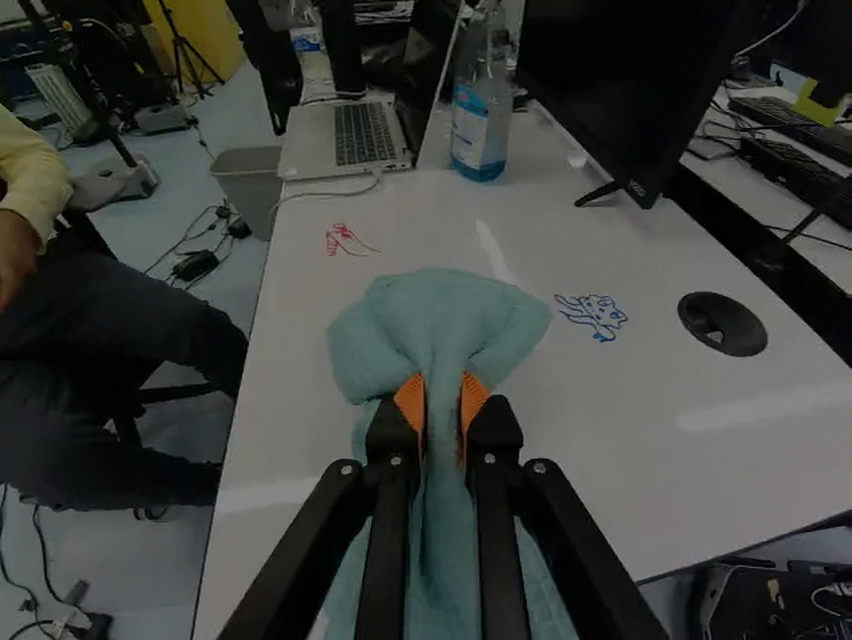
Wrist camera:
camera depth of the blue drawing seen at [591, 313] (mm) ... 352
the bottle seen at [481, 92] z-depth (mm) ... 435
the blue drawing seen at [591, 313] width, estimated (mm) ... 65
